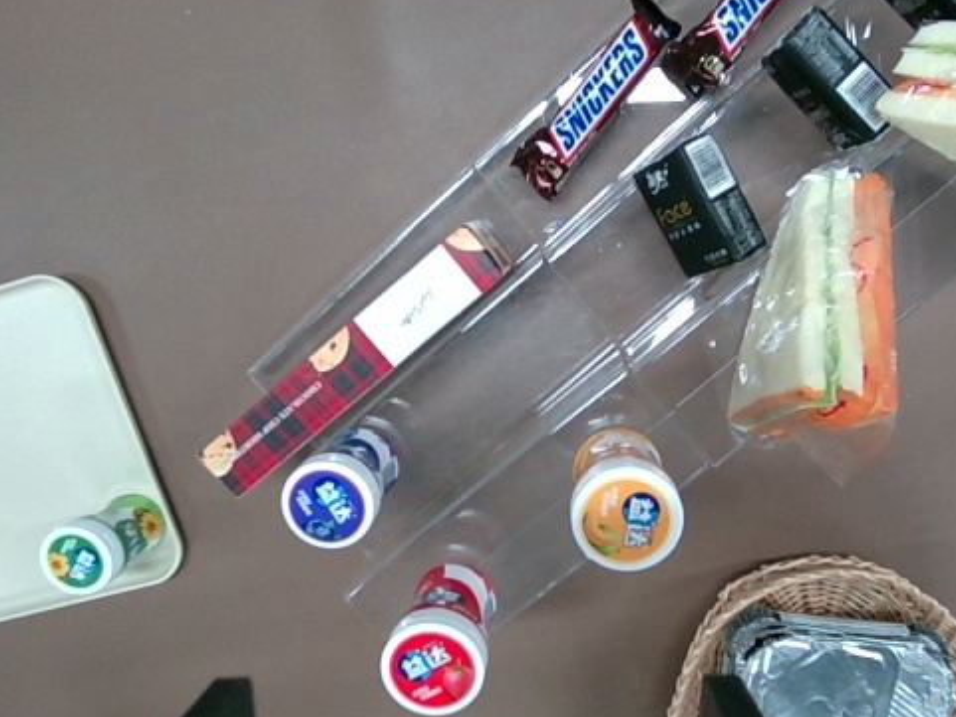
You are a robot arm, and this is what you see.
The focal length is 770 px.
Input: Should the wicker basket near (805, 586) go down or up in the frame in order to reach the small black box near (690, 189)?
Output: Up.
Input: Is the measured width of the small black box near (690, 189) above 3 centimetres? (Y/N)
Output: Y.
